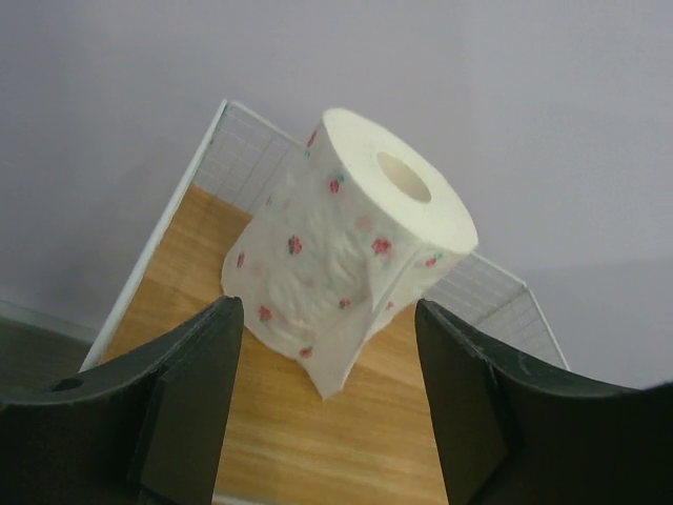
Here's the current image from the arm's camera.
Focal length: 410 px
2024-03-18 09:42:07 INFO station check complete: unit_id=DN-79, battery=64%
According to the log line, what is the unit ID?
The unit ID is DN-79.
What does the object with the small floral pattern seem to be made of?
Soft, thin paper
What depth would a depth sensor at the camera report for the board located at <315, 442>? Round it.
22 centimeters
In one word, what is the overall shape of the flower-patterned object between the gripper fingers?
Cylindrical
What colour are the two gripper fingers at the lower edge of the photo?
The gripper fingers are black.
